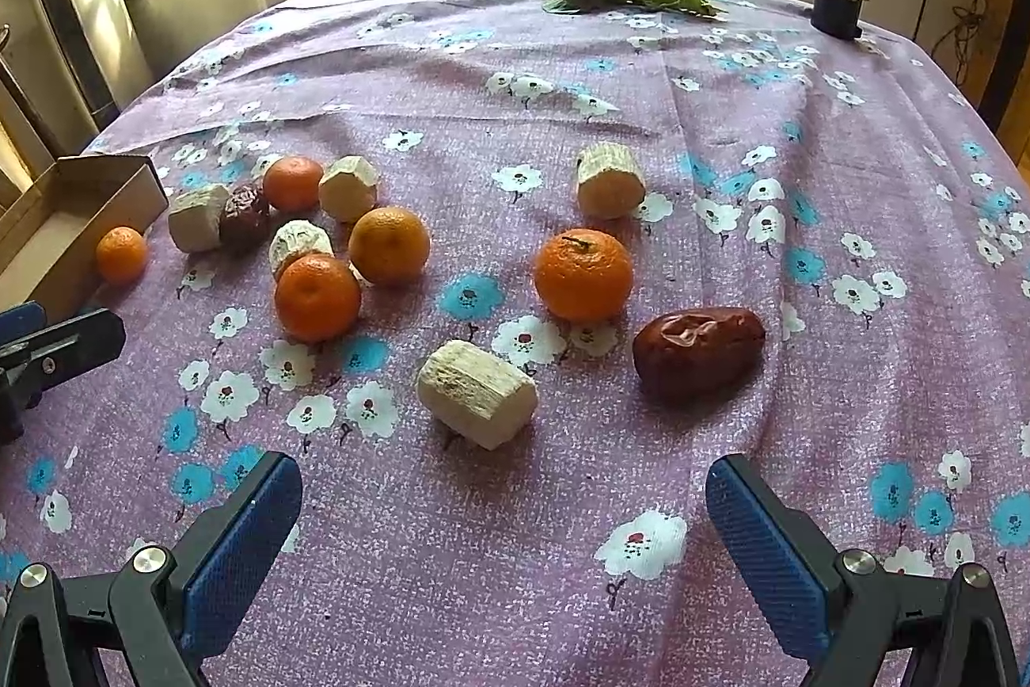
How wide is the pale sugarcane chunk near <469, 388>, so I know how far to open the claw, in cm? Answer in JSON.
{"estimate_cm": 3.7}
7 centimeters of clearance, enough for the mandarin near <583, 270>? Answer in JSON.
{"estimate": true}
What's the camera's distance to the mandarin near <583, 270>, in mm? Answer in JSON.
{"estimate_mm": 168}
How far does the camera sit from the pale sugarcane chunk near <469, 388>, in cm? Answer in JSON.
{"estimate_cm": 14.3}
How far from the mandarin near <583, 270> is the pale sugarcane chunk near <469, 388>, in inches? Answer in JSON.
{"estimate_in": 2.3}
